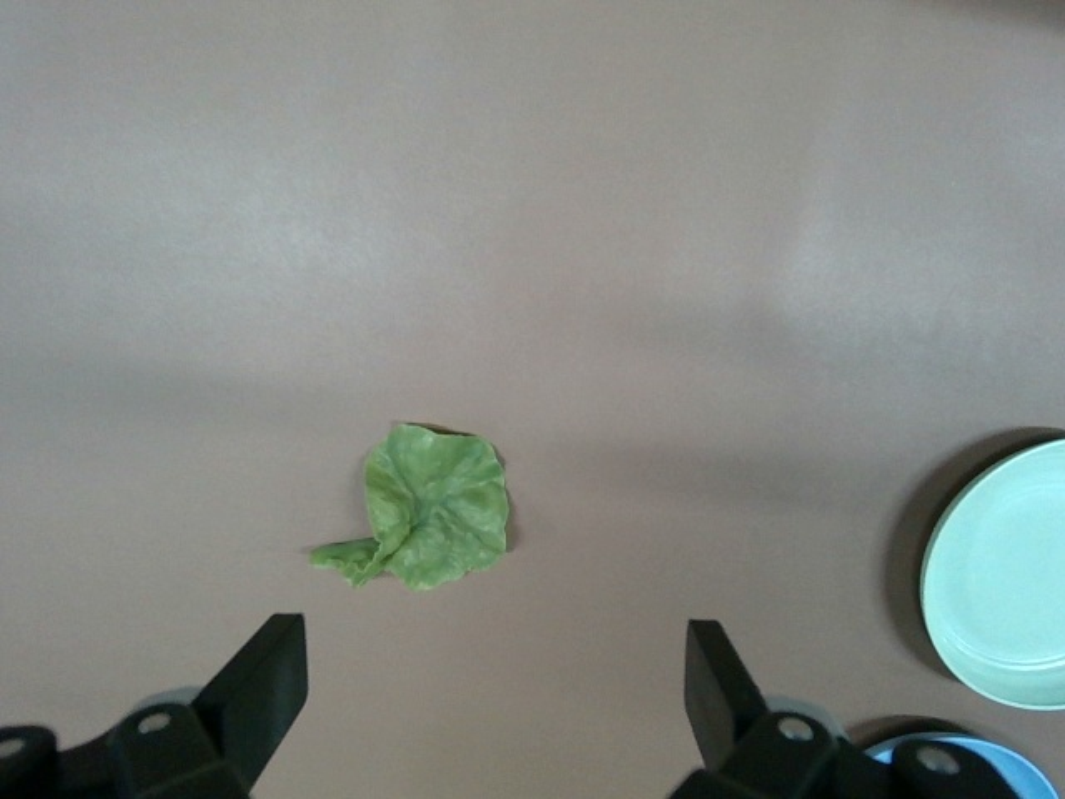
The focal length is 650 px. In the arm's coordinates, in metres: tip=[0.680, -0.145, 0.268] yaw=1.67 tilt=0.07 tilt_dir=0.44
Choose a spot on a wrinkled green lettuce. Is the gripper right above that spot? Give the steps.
Wrinkled green lettuce: at (438, 508)
Where the gripper would land: (512, 436)
Gap right in the picture ≈ -0.051 m
Gap up in the picture ≈ -0.046 m
Picture right, in the arm's axes = (cos(yaw), sin(yaw)) = (cos(1.67), sin(1.67)) = (-0.099, 0.995)
Picture up, in the arm's axes = (-sin(yaw), cos(yaw)) = (-0.995, -0.099)
Move = gap right × picture right + gap up × picture up = -0.051 × (-0.099, 0.995) + (-0.046) × (-0.995, -0.099) = (0.051, -0.046) m
New position = tip + move = (0.680, -0.145) + (0.051, -0.046) = (0.731, -0.191) m
Length of the move = √(0.051² + (-0.046)²) = 0.069 m
Lined up (within 0.02 m)? 0.069 ≥ 0.02, so no
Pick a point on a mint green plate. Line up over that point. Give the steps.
Mint green plate: at (992, 575)
Where the gripper would land: (512, 436)
Gap right in the picture ≈ 0.332 m
Gap up in the picture ≈ -0.105 m
Picture right, in the arm's axes = (cos(yaw), sin(yaw)) = (cos(1.67), sin(1.67)) = (-0.099, 0.995)
Picture up, in the arm's axes = (-sin(yaw), cos(yaw)) = (-0.995, -0.099)
Move = gap right × picture right + gap up × picture up = 0.332 × (-0.099, 0.995) + (-0.105) × (-0.995, -0.099) = (0.072, 0.341) m
New position = tip + move = (0.680, -0.145) + (0.072, 0.341) = (0.752, 0.196) m
Length of the move = √(0.072² + 0.341²) = 0.349 m
Lined up before moving (within 0.02 m)? 0.349 ≥ 0.02, so no
